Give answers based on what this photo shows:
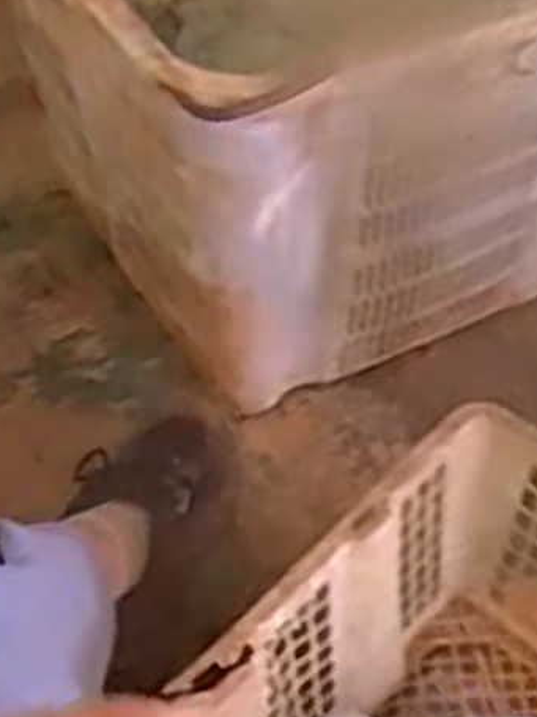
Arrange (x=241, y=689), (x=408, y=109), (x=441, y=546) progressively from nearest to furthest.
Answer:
(x=241, y=689)
(x=441, y=546)
(x=408, y=109)

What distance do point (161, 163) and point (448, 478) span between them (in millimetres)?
310

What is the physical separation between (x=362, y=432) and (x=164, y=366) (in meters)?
0.19

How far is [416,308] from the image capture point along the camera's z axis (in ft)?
3.39

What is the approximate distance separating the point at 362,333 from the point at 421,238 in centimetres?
10.1

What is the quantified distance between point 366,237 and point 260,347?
4.91 inches

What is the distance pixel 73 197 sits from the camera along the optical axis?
4.074 ft

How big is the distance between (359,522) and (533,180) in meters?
0.41

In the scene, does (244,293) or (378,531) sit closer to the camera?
(378,531)

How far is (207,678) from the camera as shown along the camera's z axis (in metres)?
0.62

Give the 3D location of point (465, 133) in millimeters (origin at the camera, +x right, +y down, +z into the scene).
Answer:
(142, -163, 895)

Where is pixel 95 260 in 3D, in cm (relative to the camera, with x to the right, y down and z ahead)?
(-16.2, -9.2, 119.6)

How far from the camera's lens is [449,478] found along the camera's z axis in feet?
2.39

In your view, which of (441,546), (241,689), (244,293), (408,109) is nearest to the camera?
(241,689)

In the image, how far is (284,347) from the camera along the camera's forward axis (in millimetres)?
993

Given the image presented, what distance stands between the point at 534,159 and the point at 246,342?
26.6 centimetres

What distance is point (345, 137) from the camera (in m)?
0.84

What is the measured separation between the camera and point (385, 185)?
0.90 meters

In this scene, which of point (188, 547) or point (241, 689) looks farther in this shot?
point (188, 547)

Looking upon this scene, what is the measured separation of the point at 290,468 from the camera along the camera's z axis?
3.417ft

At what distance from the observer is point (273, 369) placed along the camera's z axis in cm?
101.1

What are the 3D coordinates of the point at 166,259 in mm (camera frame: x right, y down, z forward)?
(-80, -78, 990)
